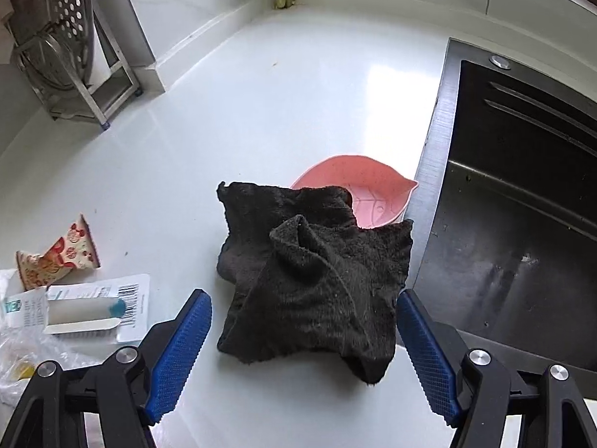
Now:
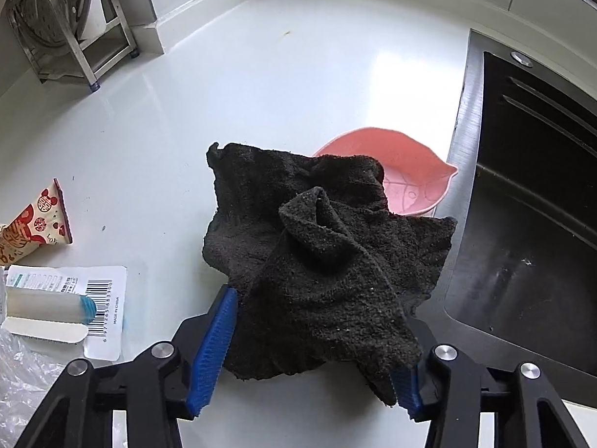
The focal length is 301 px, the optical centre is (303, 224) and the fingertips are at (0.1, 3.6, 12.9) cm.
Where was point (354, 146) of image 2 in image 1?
[329, 172]
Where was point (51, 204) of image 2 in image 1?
[79, 236]
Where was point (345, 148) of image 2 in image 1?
[324, 173]
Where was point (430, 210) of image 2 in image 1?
[395, 220]
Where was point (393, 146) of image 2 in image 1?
[363, 168]
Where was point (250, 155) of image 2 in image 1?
[249, 190]
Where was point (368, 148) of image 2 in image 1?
[341, 172]
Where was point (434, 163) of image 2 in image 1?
[397, 180]
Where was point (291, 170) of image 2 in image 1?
[280, 201]
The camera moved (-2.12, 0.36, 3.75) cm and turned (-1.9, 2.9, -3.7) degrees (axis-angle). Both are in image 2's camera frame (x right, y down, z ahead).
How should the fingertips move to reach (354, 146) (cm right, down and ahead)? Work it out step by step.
Same point in image 1: (329, 172)
Lens distortion: small
With the camera's turn undone = (329, 172) rotated by (1.9, -2.9, 3.7) degrees = (317, 163)
Shift in x = 317 − 354 = -37 px
Pixels from centre = 317 − 303 = 14 px
Depth = (focal length × move right − pixels from centre × move ahead) / shift = (301 × (-2.12) − 14 × 3.75) / (-37) = (-638.12 − 52.5) / (-37) = -690.62 / (-37) = 18.7 cm
Right of the camera ≈ 3.2 cm
Down from the camera ≈ -5.0 cm
Offset = (right, down, depth) − fingertips = (3.2, -5.0, 18.7) − (0.1, 3.6, 12.9) = (3.1, -8.6, 5.8) cm
Would the fingertips close on that exact spot? no
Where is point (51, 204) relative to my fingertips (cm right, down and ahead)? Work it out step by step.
Same point in image 1: (79, 236)
Lens distortion: too large to triangulate
Estimated depth ≈ 15.7 cm
Right of the camera ≈ -17.9 cm
Down from the camera ≈ -1.4 cm
Offset = (right, down, depth) − fingertips = (-17.9, -1.4, 15.7) − (0.1, 3.6, 12.9) = (-18.0, -5.0, 2.8) cm
Would the fingertips close on that exact spot? no
